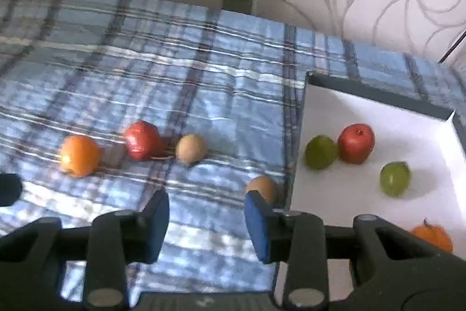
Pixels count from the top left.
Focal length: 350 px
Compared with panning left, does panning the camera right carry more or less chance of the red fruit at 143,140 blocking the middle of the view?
Less
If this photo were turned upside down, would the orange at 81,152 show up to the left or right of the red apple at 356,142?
Right
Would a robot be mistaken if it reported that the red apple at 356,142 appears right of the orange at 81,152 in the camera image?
No
